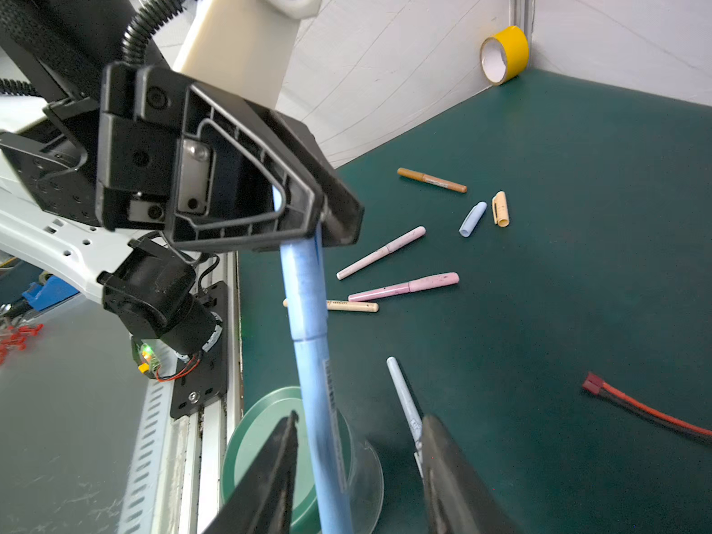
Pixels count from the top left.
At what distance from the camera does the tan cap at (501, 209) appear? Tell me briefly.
Roughly 40.1 cm.
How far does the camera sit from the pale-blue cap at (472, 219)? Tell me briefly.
Somewhere near 41.0 cm.
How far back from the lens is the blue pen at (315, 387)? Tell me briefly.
Depth: 10.3 cm.
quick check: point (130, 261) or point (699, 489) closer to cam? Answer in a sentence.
It's point (699, 489).
